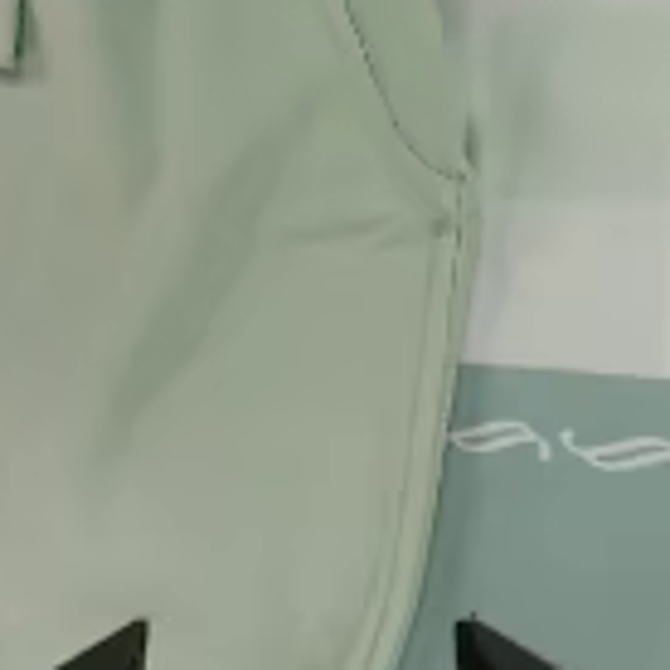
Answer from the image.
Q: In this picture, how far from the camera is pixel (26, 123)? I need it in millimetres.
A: 330
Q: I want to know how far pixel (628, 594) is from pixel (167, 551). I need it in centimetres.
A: 14.9
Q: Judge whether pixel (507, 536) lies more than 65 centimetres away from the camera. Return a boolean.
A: False
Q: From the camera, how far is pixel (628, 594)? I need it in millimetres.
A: 295
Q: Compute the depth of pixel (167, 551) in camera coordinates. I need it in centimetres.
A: 36.1
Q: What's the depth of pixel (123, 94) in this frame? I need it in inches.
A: 12.3
